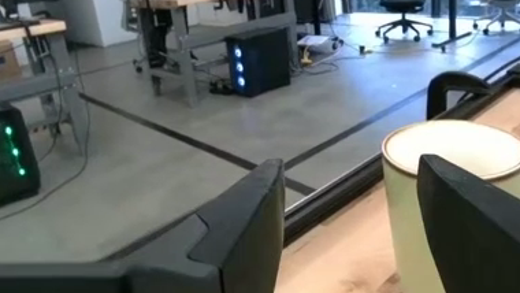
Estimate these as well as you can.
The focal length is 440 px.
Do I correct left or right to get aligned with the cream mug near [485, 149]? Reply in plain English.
Going by the photo, right.

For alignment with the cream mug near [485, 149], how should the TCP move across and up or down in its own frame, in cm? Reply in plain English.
Move the gripper 10.4 centimeters to the right and 7.4 centimeters down.

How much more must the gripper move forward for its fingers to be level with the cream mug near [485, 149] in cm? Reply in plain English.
16.2 centimeters.

